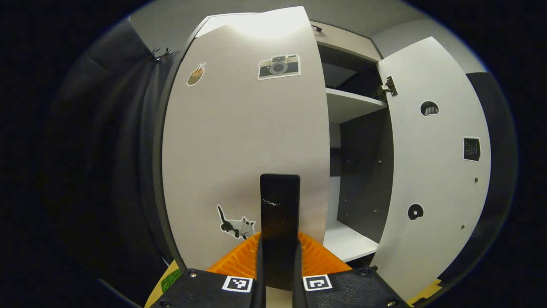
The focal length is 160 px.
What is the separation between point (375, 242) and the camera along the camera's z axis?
1.086 ft

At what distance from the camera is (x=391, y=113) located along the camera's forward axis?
0.301 m

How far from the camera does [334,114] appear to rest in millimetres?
461

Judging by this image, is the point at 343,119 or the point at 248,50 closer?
the point at 248,50

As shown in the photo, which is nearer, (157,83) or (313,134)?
(313,134)

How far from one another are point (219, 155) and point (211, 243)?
0.144 m

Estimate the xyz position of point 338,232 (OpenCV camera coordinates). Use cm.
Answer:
(22.7, 30.3, 46.1)

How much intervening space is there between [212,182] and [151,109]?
717 millimetres

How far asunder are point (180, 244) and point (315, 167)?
0.867 ft

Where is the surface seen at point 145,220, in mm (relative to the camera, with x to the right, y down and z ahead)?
(-650, 365, 545)

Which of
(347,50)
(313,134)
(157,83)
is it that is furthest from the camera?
(157,83)

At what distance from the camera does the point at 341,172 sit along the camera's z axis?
57.9cm

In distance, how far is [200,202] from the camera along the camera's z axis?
0.192 meters

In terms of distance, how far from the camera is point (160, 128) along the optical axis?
0.215 meters

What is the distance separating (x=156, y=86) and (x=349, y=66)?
2.839 ft

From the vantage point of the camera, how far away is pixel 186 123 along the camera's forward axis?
0.679 feet

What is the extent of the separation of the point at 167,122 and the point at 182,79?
9.3 cm

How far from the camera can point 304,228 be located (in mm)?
145

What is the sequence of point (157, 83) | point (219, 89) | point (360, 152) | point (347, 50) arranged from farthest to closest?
point (157, 83), point (360, 152), point (347, 50), point (219, 89)

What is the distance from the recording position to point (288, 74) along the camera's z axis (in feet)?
0.600

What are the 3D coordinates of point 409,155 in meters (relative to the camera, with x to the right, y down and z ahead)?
(0.288, -0.003, 0.249)

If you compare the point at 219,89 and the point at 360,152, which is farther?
the point at 360,152

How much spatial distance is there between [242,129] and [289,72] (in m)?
0.104
